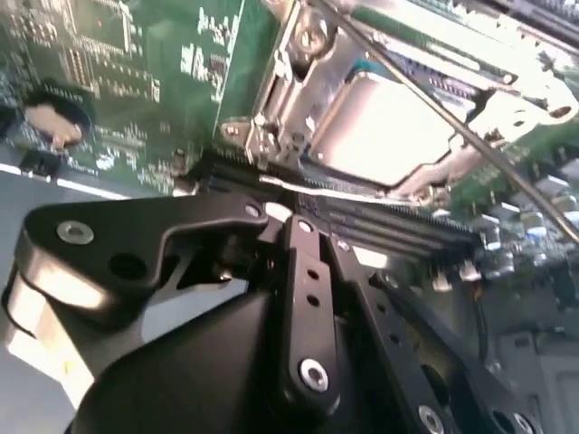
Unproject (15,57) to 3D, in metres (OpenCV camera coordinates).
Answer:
(-0.092, -0.054, 0.119)

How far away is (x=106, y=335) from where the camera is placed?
0.218ft

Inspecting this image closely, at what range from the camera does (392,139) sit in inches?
4.74

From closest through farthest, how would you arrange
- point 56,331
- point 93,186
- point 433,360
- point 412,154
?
1. point 56,331
2. point 433,360
3. point 412,154
4. point 93,186

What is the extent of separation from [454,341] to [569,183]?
0.079 meters

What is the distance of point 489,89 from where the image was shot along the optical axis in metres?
0.103

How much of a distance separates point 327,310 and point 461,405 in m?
0.040

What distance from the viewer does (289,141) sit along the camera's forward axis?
0.415ft

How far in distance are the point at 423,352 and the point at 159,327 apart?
0.392 ft

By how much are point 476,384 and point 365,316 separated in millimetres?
31

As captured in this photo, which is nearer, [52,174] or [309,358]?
[309,358]

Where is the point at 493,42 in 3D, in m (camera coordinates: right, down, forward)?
(0.054, -0.046, 0.094)

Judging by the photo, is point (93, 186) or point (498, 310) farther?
point (498, 310)

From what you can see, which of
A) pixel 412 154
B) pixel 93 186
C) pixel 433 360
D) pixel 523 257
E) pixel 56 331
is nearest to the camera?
pixel 56 331

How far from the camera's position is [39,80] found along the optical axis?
0.415 feet

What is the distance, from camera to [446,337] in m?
0.100

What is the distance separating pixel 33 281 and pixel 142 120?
0.290 feet

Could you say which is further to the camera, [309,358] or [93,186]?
[93,186]

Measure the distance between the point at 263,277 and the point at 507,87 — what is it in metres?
0.091

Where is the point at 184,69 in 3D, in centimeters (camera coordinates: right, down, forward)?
(-3.4, -4.8, 11.5)

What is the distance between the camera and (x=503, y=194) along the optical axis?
5.71 inches

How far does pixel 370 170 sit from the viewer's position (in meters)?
0.136

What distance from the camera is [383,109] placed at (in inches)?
4.32
